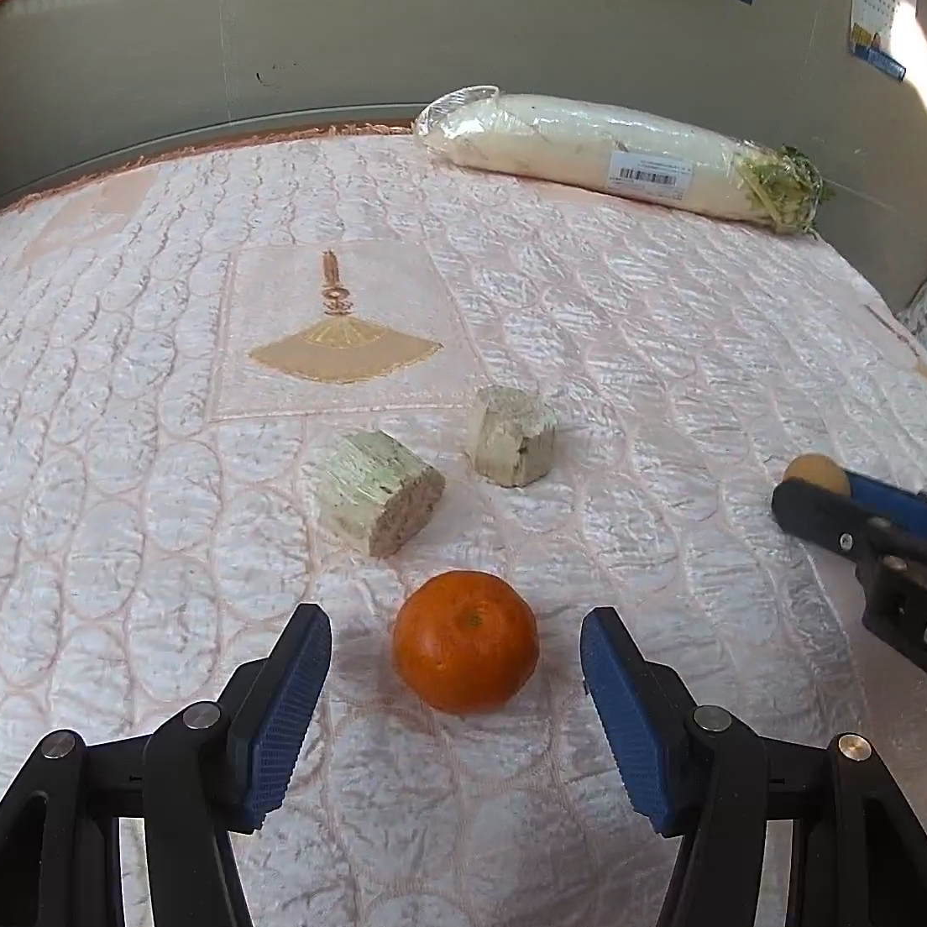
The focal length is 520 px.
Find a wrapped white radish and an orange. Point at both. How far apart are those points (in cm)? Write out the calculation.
Wrapped white radish: pixel (620, 160), depth ≈ 28.5 cm
Orange: pixel (465, 653), depth ≈ 10.7 cm
Offset in the image plane ≈ 28.4 cm
Depth offset = 28.5 - 10.7 = 17.8 cm
Distance = sqrt(offset in the image plane^2 + depth offset^2) = sqrt(28.4^2 + 17.8^2) = 33.5 cm
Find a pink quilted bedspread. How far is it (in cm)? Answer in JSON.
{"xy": [125, 416], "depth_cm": 17.1}
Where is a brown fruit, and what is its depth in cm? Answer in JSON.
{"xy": [814, 473], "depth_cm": 15.3}
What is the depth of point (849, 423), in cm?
20.1
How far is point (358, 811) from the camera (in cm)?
10.6
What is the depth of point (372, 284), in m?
0.23
